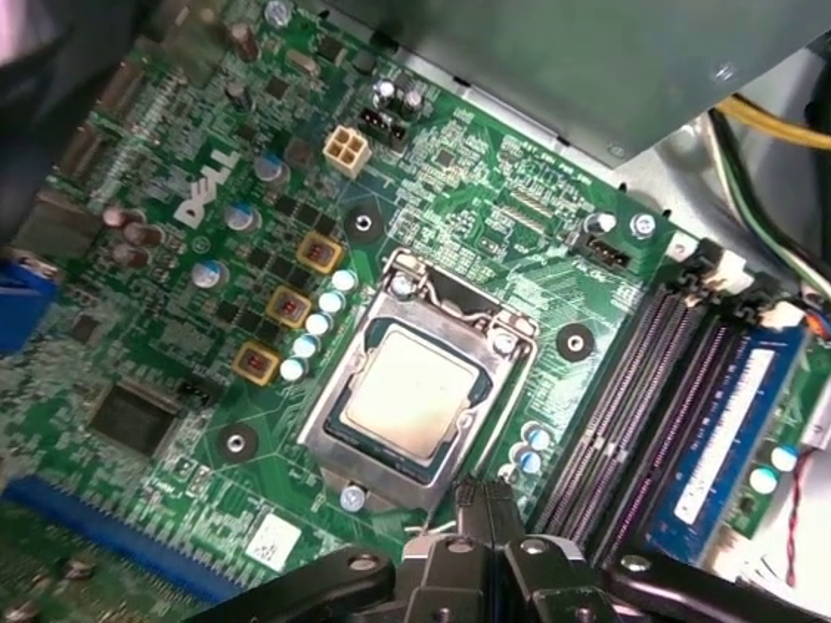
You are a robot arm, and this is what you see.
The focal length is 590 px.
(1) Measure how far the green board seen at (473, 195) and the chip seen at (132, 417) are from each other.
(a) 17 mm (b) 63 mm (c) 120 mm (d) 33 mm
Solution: (c) 120 mm
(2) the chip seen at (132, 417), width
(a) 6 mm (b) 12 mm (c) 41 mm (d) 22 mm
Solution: (d) 22 mm
